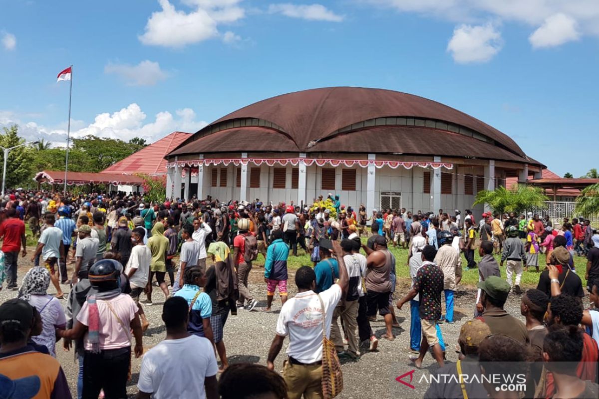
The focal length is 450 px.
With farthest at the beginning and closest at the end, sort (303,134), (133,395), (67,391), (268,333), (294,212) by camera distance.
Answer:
1. (303,134)
2. (294,212)
3. (268,333)
4. (133,395)
5. (67,391)

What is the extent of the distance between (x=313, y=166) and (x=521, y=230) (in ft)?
46.7

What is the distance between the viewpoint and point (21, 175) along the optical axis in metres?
47.1

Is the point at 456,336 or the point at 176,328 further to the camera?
the point at 456,336

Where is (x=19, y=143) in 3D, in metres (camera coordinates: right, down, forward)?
(-30.58, -6.07, 48.88)

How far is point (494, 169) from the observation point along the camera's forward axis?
31.4 metres

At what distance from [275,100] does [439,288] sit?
3260 cm

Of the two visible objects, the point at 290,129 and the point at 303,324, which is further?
the point at 290,129

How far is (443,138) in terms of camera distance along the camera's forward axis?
1192 inches

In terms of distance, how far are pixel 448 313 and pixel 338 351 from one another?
300cm

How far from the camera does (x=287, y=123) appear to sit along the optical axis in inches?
1238

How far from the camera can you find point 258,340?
718cm

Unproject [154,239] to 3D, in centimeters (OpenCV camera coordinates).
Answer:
(-277, 76, 858)

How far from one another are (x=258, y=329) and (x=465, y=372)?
5.43 m

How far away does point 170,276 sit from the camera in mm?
9609

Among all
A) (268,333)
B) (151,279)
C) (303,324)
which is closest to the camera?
(303,324)

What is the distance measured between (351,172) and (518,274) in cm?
1896

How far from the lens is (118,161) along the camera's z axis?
5734 cm

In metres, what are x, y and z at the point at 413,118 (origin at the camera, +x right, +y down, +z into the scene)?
(8.14, -5.81, 32.09)

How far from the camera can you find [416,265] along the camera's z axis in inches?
308

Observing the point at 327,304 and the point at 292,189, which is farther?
the point at 292,189

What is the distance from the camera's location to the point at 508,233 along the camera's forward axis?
34.4 ft

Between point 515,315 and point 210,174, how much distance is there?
27706 mm
